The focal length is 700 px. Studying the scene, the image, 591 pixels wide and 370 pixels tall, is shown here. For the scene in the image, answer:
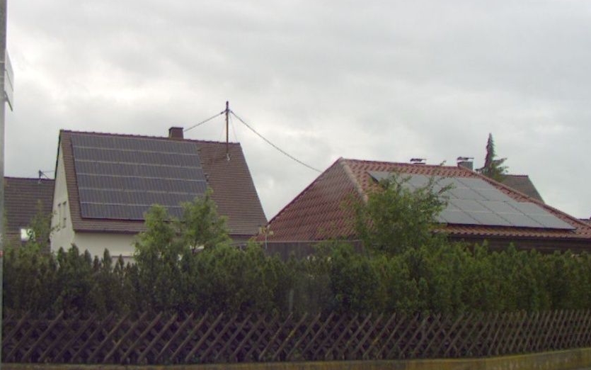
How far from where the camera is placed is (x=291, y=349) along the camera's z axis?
8.48 m

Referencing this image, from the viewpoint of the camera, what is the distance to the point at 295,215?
78.3 feet

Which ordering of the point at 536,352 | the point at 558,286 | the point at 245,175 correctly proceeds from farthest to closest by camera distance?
the point at 245,175
the point at 558,286
the point at 536,352

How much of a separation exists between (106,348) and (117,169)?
984 inches

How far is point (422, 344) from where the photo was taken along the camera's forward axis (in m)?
9.55

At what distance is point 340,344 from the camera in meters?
9.10

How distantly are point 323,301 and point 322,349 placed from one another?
2.02 ft

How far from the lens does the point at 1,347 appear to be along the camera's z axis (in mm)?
7356

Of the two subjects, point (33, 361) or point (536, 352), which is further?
point (536, 352)

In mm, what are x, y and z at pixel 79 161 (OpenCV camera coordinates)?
(-9816, -1162, 31367)

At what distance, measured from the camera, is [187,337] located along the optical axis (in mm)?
7846

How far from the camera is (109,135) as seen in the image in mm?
33203

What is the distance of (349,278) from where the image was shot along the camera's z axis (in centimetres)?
901

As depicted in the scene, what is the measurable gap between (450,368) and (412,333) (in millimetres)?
646

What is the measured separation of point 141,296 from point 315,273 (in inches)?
90.2

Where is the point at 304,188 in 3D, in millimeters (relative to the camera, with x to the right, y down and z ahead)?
(240, 92, 24123)

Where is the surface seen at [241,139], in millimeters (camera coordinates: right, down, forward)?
(-2849, -2269, 36950)

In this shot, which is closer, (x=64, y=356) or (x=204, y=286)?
(x=64, y=356)

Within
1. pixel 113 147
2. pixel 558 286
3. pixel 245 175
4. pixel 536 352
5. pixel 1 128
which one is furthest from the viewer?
pixel 245 175

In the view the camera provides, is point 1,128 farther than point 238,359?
No

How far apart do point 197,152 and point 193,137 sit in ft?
3.86

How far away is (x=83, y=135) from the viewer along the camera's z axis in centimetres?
3261

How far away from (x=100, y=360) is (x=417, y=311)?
4453 mm
